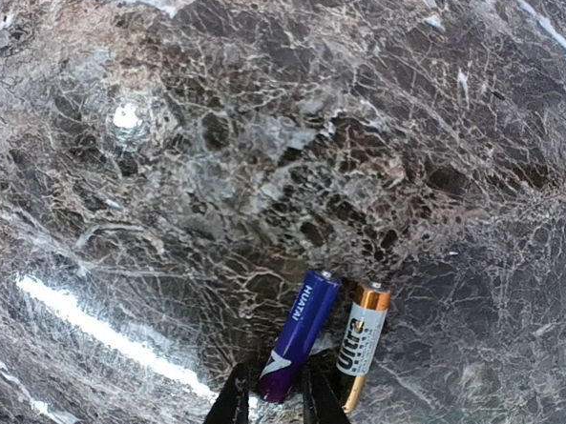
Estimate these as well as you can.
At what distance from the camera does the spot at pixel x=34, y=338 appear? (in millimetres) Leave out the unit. 94
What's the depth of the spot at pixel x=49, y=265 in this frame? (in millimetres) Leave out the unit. 92
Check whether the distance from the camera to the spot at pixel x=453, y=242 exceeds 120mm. no
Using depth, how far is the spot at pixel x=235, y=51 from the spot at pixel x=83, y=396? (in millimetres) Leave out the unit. 136
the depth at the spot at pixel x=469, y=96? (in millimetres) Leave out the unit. 89
